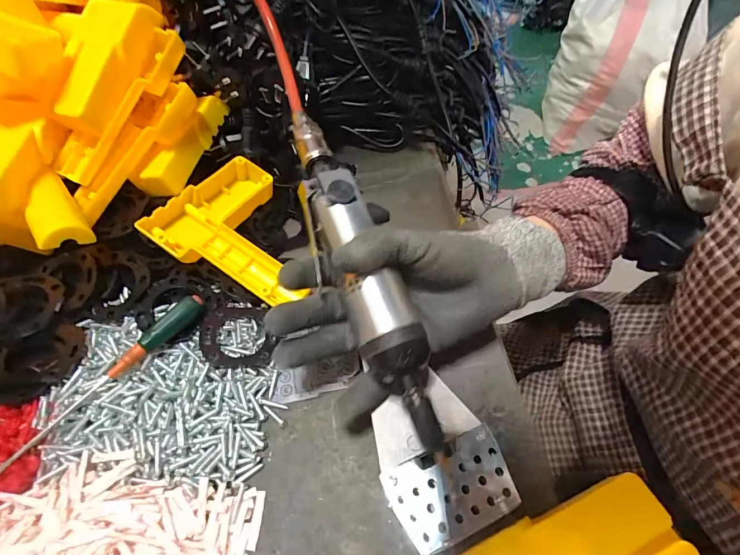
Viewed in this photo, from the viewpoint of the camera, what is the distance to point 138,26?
311mm

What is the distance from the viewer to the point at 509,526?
0.632 feet

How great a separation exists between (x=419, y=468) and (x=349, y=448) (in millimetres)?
55

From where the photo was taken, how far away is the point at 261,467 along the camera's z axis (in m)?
0.26

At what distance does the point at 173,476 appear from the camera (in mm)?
249

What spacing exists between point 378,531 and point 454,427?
79mm

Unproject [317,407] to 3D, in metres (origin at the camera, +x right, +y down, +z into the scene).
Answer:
(-0.038, 0.094, 0.280)

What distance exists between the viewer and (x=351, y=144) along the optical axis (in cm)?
44.4

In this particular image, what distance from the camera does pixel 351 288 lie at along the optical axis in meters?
0.23

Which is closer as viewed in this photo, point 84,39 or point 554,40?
point 84,39

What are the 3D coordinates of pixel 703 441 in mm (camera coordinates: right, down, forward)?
(202, 99, 235)

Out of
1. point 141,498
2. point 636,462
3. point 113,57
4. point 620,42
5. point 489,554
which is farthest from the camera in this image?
point 620,42

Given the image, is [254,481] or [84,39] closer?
[254,481]

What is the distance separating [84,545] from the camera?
21.3 centimetres

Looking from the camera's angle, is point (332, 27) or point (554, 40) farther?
point (554, 40)

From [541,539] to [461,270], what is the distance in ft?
0.47

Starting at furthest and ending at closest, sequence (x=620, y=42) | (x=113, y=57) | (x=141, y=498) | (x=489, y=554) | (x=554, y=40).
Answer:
(x=554, y=40) > (x=620, y=42) > (x=113, y=57) > (x=141, y=498) > (x=489, y=554)

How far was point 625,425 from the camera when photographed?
1.138 feet

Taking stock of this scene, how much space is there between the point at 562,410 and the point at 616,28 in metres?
1.35

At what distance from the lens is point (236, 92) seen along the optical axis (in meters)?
0.36

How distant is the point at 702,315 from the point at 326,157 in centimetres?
25.0

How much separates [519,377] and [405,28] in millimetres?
416

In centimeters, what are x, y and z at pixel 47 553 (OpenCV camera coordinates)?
(-17.6, 15.0, 21.1)
